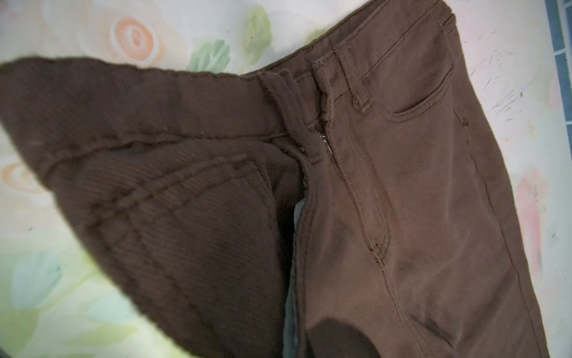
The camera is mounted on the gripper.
Now determine: the spot at pixel [457, 265] or the trousers @ [402, 186], which is farther from the camera?
Answer:
The spot at pixel [457, 265], by depth.
Now determine: the spot at pixel [246, 29] or the spot at pixel [75, 296], which is farther from the camera?
Answer:
The spot at pixel [246, 29], by depth.
Now determine: the spot at pixel [411, 179] or the spot at pixel [351, 158], which is farther from the camera?
Answer:
The spot at pixel [411, 179], by depth.
Now determine: the spot at pixel [168, 52] or the spot at pixel [361, 27], which is farther from the camera?
Answer:
The spot at pixel [361, 27], by depth.
Give an estimate of the distance between the trousers @ [402, 186] and the spot at pixel [168, 52].
Answer:
I get 22.6 centimetres.
From the spot at pixel [457, 265], how far is the spot at pixel [246, 29]?
Answer:
Roughly 33.4 centimetres in a straight line.
Using depth, how far is the spot at pixel [411, 179] from the spot at pixel [75, 296]?
Answer:
It comes to 28.6 centimetres.
